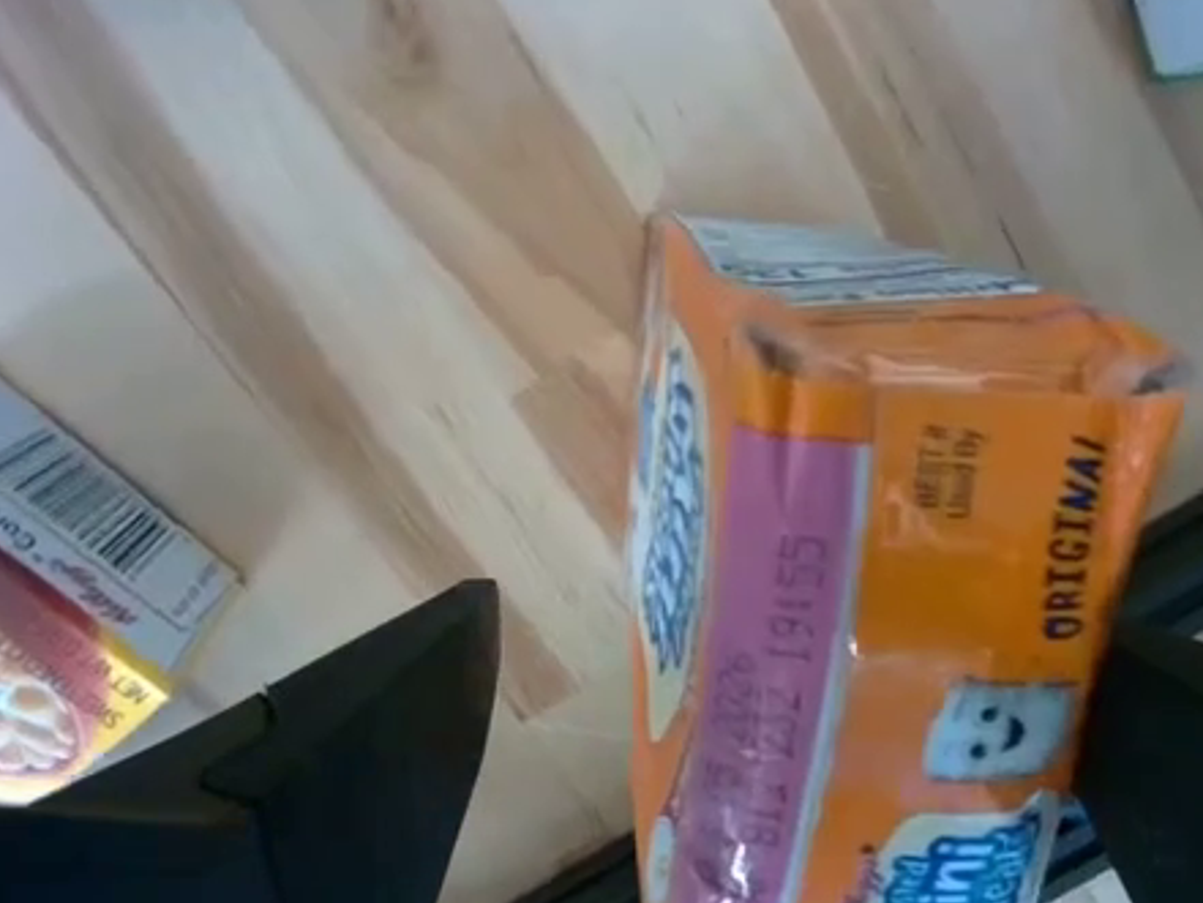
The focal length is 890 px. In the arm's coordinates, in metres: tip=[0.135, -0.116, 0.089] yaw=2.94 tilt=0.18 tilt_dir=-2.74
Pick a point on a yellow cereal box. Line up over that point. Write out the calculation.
Yellow cereal box: at (17, 596)
Going straight down, the gripper lands at: (771, 621)
Gap right in the image ≈ -0.116 m
Gap up in the image ≈ -0.010 m, ignoring height (the point only appears above the landing spot because of the viewpoint)
Image right, in the arm's axes = (cos(yaw), sin(yaw)) = (cos(2.94), sin(2.94)) = (-0.980, 0.200)
Image up, in the arm's axes = (-sin(yaw), cos(yaw)) = (-0.200, -0.980)
Move = gap right × image right + gap up × image up = -0.116 × (-0.980, 0.200) + (-0.010) × (-0.200, -0.980) = (0.116, -0.013) m
Goal = tip + move = (0.135, -0.116) + (0.116, -0.013) = (0.251, -0.129) m
Distance to move = √(0.116² + (-0.013)²) = 0.117 m
Lined up before the move (within 0.02 m)? 0.117 ≥ 0.02, so no
